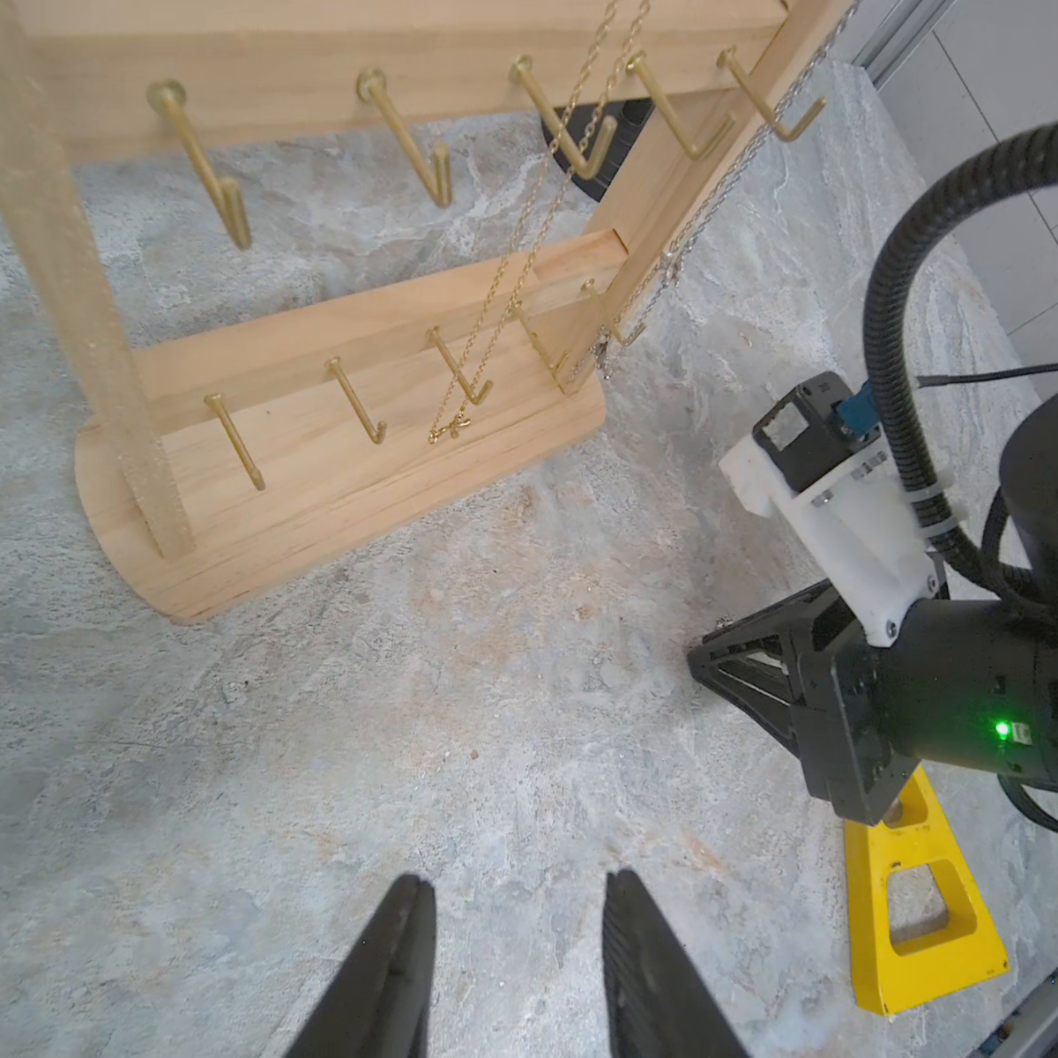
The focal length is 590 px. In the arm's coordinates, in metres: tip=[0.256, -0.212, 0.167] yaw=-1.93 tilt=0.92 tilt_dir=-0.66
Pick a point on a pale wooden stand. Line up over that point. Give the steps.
Pale wooden stand: pixel (42, 68)
Going straight down, the gripper lands at: (375, 848)
Offset right in the picture ~ -0.084 m
Offset up in the picture ~ 0.104 m
Picture right, in the arm's axes = (cos(yaw), sin(yaw)) = (cos(-1.93), sin(-1.93)) = (-0.352, -0.936)
Picture up, in the arm's axes = (-sin(yaw), cos(yaw)) = (0.936, -0.352)
Move = offset right * picture right + offset up * picture up = -0.084 * (-0.352, -0.936) + 0.104 * (0.936, -0.352) = (0.127, 0.042) m
Target = tip + move = (0.256, -0.212) + (0.127, 0.042) = (0.383, -0.170) m
Length of the move = sqrt(0.127**2 + 0.042**2) = 0.134 m
Lined up already (within 0.02 m)? 0.134 >= 0.02, so no
